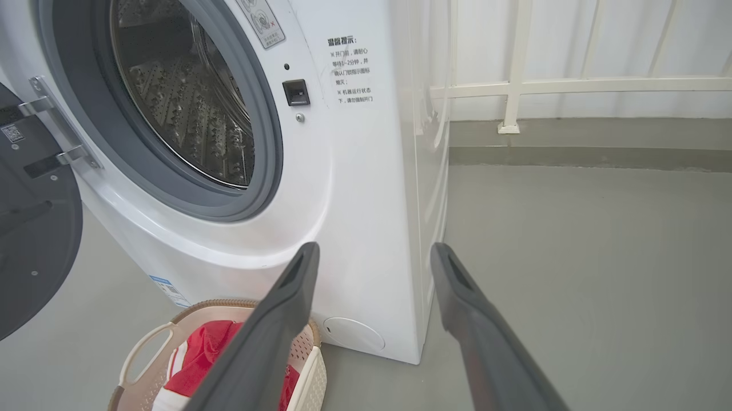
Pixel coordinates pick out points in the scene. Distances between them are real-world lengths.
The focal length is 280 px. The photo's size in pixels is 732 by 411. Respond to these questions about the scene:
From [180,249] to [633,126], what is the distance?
1.198m

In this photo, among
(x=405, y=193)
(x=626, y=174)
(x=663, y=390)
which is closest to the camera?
(x=405, y=193)

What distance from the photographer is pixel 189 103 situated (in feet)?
1.826

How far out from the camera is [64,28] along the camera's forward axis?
0.283 metres

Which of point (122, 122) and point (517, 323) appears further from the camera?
point (517, 323)

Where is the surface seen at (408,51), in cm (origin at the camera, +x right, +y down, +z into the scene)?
(3.2, -11.4, 20.9)

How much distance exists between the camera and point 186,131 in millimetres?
540

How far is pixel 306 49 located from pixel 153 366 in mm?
495

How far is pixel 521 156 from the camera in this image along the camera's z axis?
2.676 feet

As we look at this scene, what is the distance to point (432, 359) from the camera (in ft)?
1.455

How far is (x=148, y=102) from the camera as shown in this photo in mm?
462

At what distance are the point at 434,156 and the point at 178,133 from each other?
479 mm

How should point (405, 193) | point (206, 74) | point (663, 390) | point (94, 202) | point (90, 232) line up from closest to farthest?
point (405, 193) → point (663, 390) → point (94, 202) → point (206, 74) → point (90, 232)

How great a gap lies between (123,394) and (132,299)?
0.393 meters

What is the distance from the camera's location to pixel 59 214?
0.374m

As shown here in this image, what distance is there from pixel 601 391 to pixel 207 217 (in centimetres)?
59.4

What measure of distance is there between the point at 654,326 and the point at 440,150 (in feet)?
1.447

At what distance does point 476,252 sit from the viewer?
606 millimetres

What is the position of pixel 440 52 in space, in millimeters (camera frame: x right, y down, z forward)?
(101, -203, 373)

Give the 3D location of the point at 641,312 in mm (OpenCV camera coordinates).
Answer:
(458, 181, 444)

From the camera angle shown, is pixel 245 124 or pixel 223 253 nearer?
pixel 223 253

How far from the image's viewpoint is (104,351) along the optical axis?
0.557 m

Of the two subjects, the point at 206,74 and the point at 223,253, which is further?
the point at 206,74
